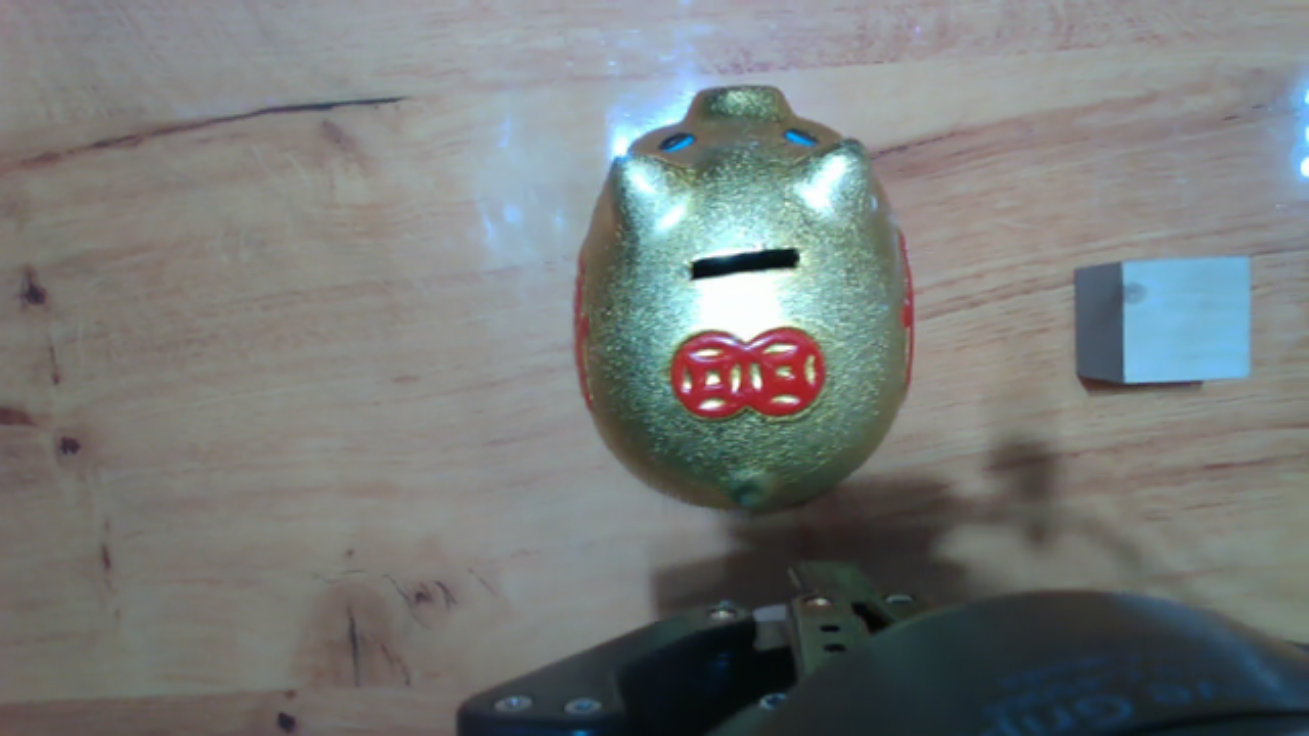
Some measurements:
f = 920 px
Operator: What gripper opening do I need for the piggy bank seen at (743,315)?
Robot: About 120 millimeters
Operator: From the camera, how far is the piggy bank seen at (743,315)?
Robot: About 302 millimeters
